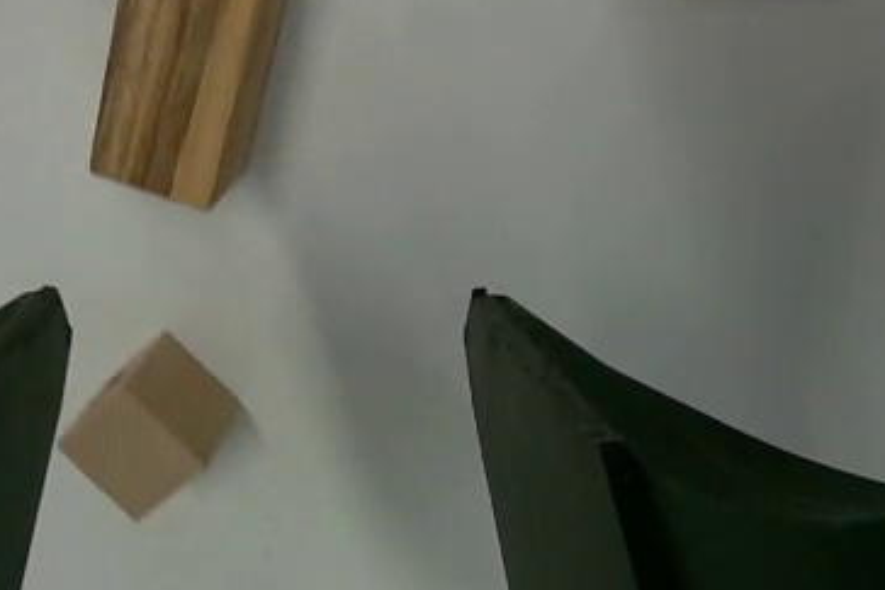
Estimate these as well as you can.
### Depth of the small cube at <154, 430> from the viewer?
approximately 9.2 inches

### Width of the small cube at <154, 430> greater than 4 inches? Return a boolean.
false

